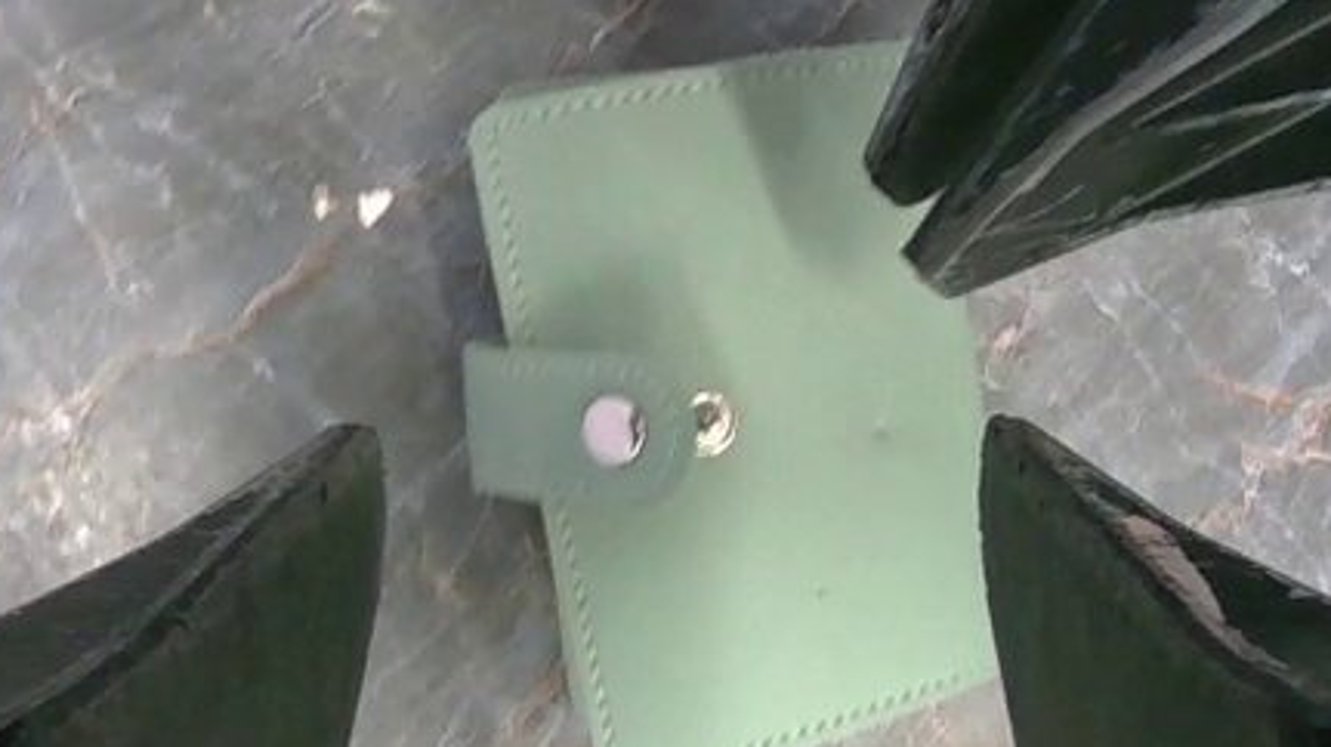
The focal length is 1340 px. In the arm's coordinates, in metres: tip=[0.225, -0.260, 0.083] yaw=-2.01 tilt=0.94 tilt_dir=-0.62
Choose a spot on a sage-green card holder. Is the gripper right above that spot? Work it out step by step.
Sage-green card holder: at (724, 405)
Spot straight below the gripper: (613, 430)
Gap right in the image ~ 0.018 m
Gap up in the image ~ 0.003 m
Image right, in the arm's axes = (cos(yaw), sin(yaw)) = (cos(-2.01), sin(-2.01)) = (-0.425, -0.905)
Image up, in the arm's axes = (-sin(yaw), cos(yaw)) = (0.905, -0.425)
Move = gap right * image right + gap up * image up = 0.018 * (-0.425, -0.905) + 0.003 * (0.905, -0.425) = (-0.005, -0.018) m
Goal = tip + move = (0.225, -0.260) + (-0.005, -0.018) = (0.220, -0.278) m
Distance to move = sqrt((-0.005)**2 + (-0.018)**2) = 0.019 m
Lined up (within 0.02 m)? 0.019 < 0.02, so yes
